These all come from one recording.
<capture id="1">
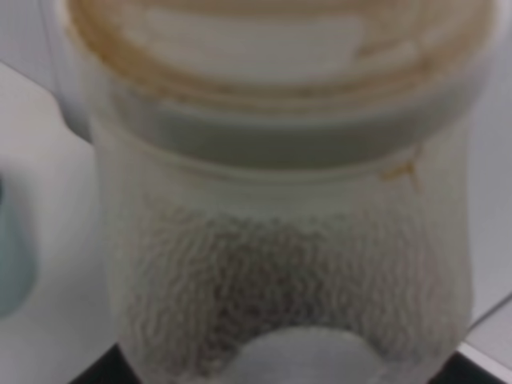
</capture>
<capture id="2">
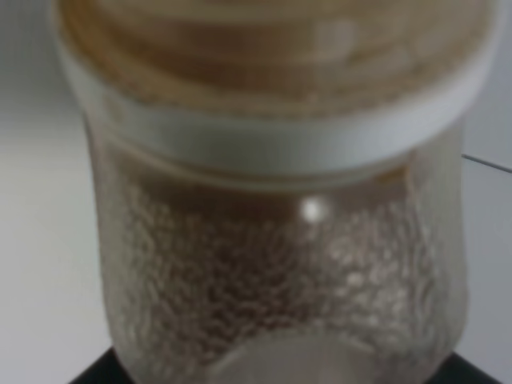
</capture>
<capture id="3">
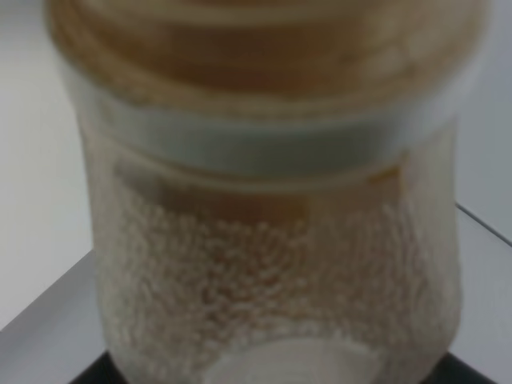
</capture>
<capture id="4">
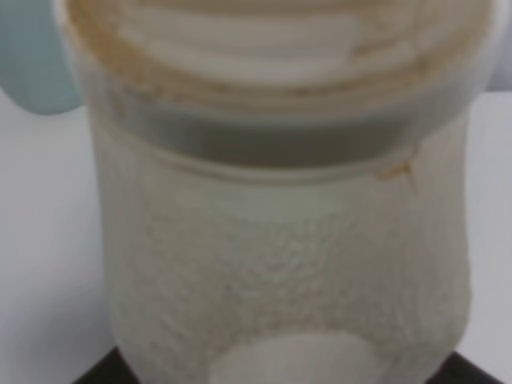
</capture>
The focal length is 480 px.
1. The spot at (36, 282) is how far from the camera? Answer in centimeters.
Looks like 26.0cm.
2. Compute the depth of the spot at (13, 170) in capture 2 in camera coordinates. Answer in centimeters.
The depth is 18.1cm.
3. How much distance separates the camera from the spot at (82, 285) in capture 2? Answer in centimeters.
I'd say 23.3cm.
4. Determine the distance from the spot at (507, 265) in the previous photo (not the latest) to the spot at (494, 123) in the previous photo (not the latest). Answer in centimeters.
Roughly 11.2cm in a straight line.
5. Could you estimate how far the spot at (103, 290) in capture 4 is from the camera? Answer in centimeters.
Somewhere near 25.3cm.
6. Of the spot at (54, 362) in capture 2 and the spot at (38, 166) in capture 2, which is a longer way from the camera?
That's the spot at (54, 362) in capture 2.
